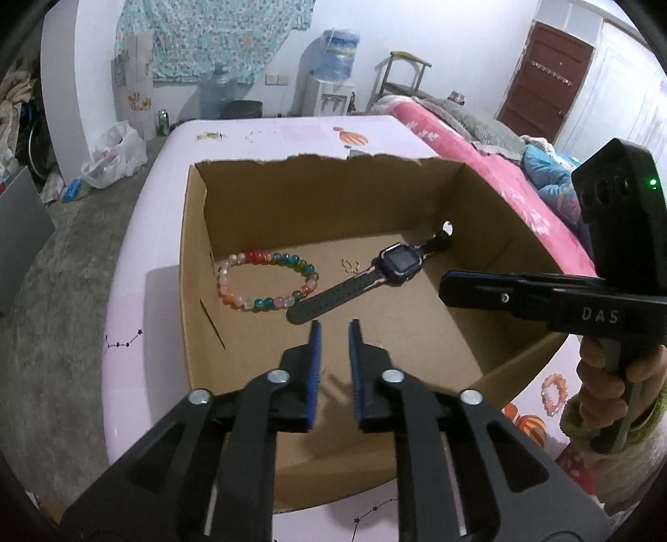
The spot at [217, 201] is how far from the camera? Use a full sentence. In this image, the depth of the spot at [217, 201] is roughly 0.198 metres.
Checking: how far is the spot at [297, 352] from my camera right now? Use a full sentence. The camera sees the spot at [297, 352] at a depth of 0.098 metres.
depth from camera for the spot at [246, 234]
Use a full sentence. The camera is separated from the spot at [246, 234] by 0.239 metres.
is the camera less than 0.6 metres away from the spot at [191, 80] Nope.
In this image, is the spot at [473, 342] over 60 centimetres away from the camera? Nope.
